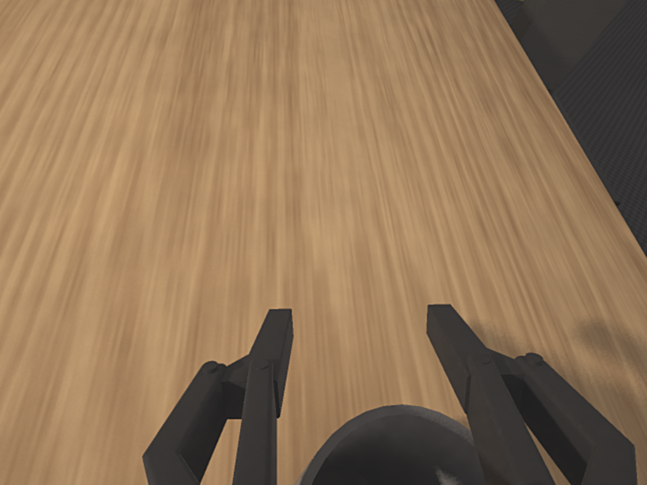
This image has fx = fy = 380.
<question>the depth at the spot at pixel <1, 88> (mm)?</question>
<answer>Maybe 283 mm.</answer>
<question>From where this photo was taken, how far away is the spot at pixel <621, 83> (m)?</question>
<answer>Around 2.073 m.</answer>
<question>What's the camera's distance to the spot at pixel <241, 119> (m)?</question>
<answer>Looks like 0.318 m.</answer>
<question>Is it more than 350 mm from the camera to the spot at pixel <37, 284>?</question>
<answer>no</answer>
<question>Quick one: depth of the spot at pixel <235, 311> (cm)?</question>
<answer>That's 23.0 cm.</answer>
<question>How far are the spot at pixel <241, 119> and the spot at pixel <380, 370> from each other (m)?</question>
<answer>Around 0.227 m, point to point.</answer>
